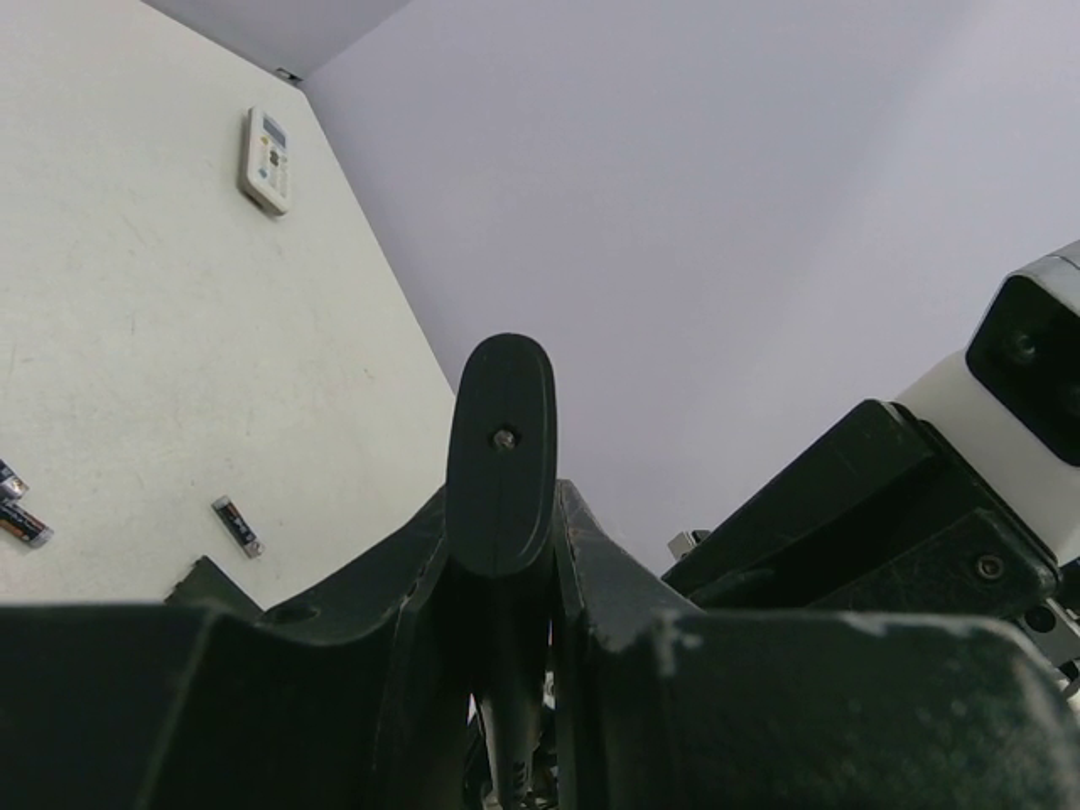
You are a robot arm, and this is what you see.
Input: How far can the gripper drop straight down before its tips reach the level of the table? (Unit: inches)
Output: 10.2 inches
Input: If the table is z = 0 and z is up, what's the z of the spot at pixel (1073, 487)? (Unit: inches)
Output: 14.8 inches
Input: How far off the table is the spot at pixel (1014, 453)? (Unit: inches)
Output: 14.5 inches
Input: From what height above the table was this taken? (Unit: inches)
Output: 12.3 inches
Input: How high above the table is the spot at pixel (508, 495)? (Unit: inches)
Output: 11.1 inches
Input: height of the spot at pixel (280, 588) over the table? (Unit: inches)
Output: 0.0 inches
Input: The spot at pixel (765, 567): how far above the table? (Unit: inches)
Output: 11.8 inches
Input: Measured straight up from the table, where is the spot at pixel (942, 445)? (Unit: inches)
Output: 13.9 inches
